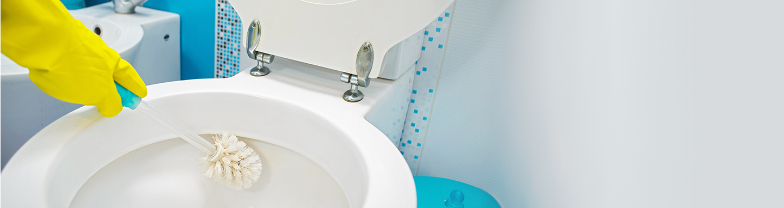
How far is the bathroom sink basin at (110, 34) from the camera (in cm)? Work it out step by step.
Edges: (74, 13), (133, 63)
Real size ≈ 18.0 cm
Apparent size = √((133 - 74)² + (63 - 13)²) = 77 px
Focal length ≈ 390 px
Distance = focal length × real size / apparent size = 390 × 18.0 / 77 = 91.2 cm
